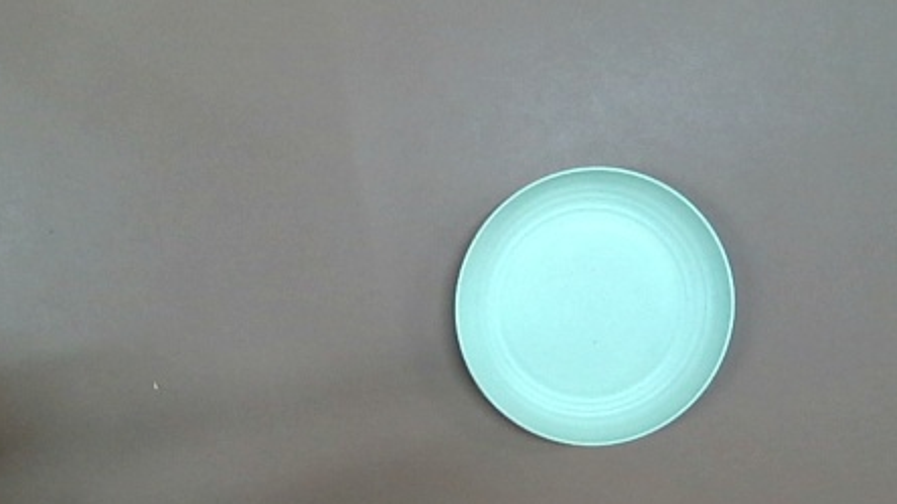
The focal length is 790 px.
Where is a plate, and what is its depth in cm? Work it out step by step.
Location: (594, 306)
Endpoints: (456, 306), (734, 306)
Apparent span = 734 − 456 = 278 px
Actual span ≈ 22.3 cm
Distance from the camera = focal length × actual span / apparent span = 790 × 22.3 / 278 = 63.4 cm
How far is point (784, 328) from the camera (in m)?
0.654
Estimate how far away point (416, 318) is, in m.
0.656
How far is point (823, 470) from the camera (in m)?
0.674
